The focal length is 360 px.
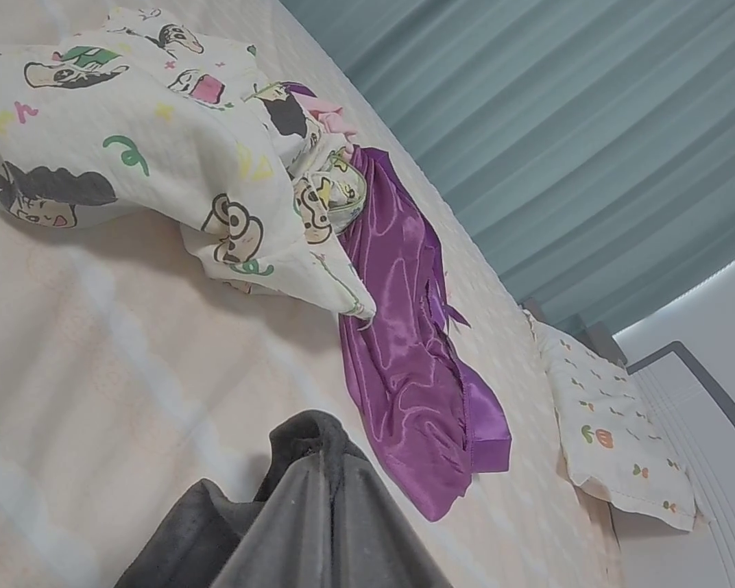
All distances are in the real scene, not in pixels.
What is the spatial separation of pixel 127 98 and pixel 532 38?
1.576 m

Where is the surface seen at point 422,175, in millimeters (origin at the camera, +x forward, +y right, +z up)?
(1092, 176, 372)

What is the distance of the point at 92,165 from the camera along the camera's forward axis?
0.110 metres

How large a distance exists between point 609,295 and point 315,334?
162.7 cm

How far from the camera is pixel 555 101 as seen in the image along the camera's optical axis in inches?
47.86

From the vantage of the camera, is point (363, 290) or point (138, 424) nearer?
point (138, 424)

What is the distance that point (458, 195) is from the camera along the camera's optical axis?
1.456 meters

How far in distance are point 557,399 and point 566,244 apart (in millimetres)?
871

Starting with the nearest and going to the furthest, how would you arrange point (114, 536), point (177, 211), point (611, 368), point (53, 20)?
point (114, 536) < point (177, 211) < point (53, 20) < point (611, 368)

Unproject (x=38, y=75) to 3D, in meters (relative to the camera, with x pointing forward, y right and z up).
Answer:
(0.102, -0.145, 0.098)

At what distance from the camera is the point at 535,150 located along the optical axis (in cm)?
130.9

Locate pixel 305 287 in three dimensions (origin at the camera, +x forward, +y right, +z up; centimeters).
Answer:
(18.6, -3.3, 0.3)

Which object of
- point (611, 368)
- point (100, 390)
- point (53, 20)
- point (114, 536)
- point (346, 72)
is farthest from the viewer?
point (346, 72)

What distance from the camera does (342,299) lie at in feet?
0.647

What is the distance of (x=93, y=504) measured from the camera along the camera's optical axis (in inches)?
3.78

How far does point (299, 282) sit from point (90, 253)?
0.352 ft

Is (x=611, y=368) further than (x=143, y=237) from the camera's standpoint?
Yes

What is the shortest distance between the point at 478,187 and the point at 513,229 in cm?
23.2

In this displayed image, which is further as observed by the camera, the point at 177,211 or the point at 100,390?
the point at 177,211

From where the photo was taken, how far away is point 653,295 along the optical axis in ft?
4.492

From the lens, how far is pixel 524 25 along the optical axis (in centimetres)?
113.7

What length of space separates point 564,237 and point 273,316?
4.921 ft

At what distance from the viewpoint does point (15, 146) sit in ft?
0.301
